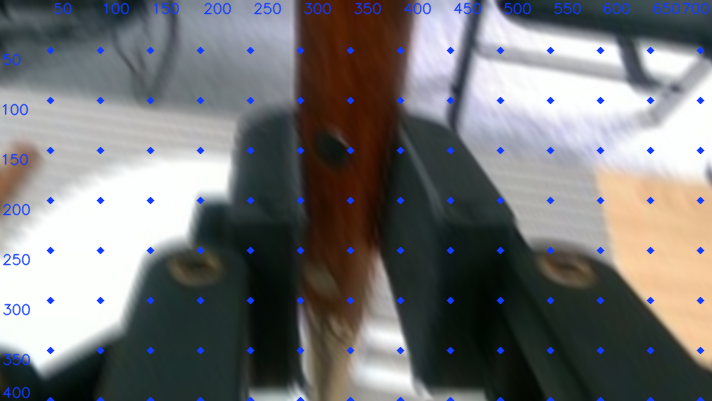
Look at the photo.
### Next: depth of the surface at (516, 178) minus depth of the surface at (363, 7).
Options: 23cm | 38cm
38cm

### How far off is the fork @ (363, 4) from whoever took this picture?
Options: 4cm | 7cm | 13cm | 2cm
7cm

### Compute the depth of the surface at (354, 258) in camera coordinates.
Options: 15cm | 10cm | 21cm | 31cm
10cm

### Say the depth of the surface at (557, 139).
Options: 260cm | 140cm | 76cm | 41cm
140cm

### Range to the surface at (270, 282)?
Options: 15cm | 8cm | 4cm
8cm

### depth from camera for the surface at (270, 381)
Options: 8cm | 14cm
8cm

